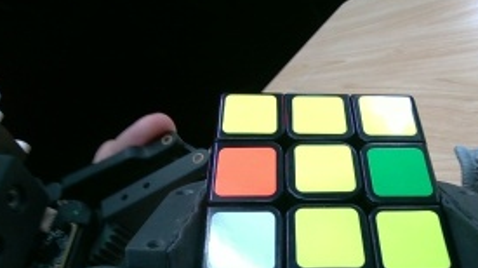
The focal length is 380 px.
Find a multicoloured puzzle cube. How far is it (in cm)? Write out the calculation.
Position in the image: (331, 249)
Edges: (207, 213), (443, 219)
Span in pixels = sqrt((443 - 207)^2 + (219 - 213)^2) = 236 px
True span ≈ 5.4 cm
Distance from the camera = focal length * true span / span in pixels = 380 * 5.4 / 236 = 8.7 cm
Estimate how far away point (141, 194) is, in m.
0.150
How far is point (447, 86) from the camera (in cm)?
34.3
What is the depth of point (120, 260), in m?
0.152
